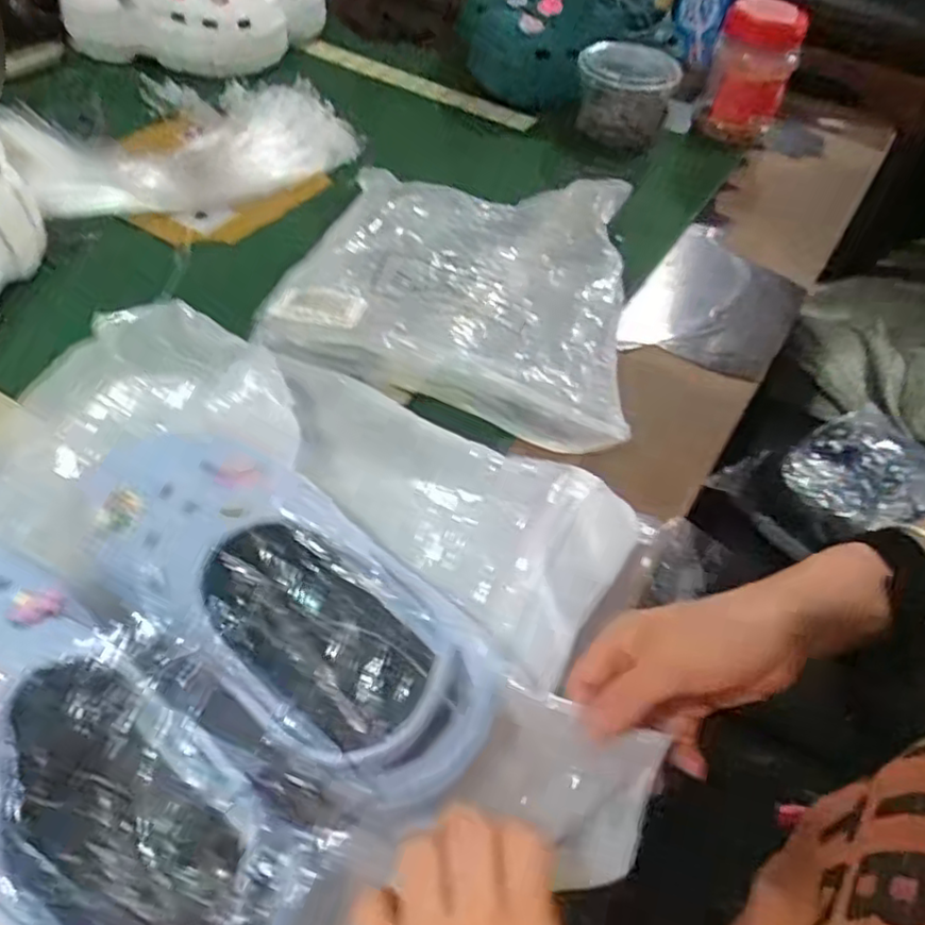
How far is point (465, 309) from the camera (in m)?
0.552
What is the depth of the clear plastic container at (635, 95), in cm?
84.6
